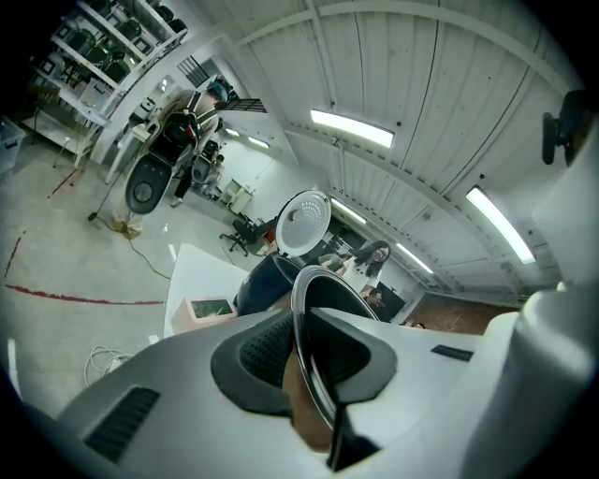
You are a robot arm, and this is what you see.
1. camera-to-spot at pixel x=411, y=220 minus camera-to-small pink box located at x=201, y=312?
7.8 ft
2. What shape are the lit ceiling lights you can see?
Long, thin rectangles
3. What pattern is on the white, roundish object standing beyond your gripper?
Many small round holes
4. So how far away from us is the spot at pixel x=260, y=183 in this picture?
13.3 ft
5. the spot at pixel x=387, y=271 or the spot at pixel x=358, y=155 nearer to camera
The spot at pixel x=358, y=155
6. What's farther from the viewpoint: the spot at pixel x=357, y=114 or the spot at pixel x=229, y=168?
The spot at pixel x=229, y=168
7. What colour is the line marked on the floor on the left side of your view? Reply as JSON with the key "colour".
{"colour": "red"}
